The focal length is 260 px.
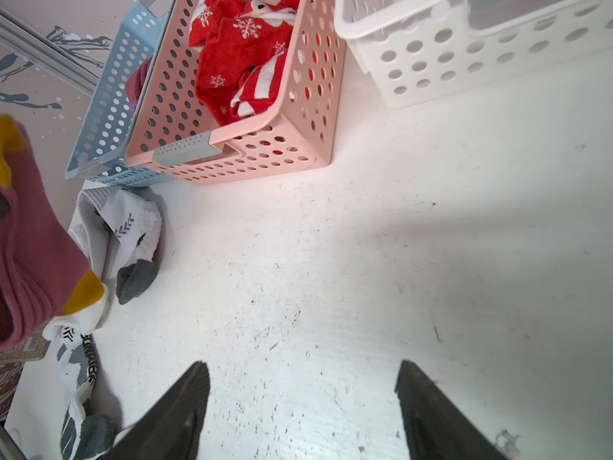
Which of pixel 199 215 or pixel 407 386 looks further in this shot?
pixel 199 215

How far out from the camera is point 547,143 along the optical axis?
0.151m

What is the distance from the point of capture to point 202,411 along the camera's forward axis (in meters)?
0.093

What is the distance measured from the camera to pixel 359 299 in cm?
18.3

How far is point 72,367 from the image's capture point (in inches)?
13.83

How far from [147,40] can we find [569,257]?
0.647 metres

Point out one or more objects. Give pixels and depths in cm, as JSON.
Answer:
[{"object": "table", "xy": [410, 239], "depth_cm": 17.7}]

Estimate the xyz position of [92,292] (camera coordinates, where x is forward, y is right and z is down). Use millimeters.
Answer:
(244, -207, 56)

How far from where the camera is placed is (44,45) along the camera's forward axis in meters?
0.572

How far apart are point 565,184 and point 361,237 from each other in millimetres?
115

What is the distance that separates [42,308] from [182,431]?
212mm

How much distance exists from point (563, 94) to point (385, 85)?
0.101 meters

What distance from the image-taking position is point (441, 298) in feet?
0.520

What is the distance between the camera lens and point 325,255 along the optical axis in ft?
0.678

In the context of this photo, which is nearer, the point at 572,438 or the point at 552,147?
the point at 572,438

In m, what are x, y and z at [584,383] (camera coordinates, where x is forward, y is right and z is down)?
(0.120, 0.126, 0.065)

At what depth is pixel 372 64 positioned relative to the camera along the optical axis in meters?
0.163

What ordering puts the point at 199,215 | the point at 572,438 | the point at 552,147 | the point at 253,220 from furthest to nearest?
the point at 199,215 > the point at 253,220 > the point at 552,147 > the point at 572,438
